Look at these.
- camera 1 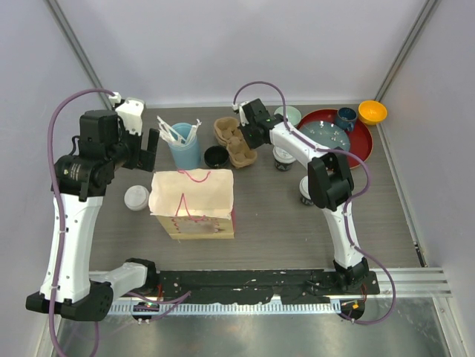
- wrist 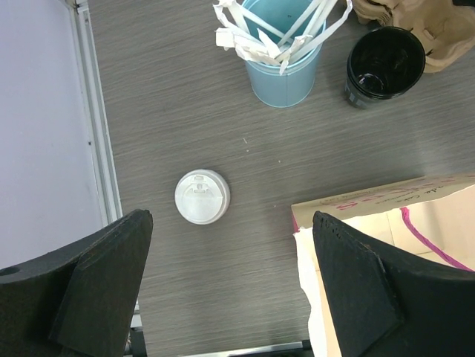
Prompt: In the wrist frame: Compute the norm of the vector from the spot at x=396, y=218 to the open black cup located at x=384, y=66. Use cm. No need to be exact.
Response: Roughly 23 cm

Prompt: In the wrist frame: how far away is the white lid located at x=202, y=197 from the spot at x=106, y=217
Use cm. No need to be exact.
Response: Roughly 21 cm

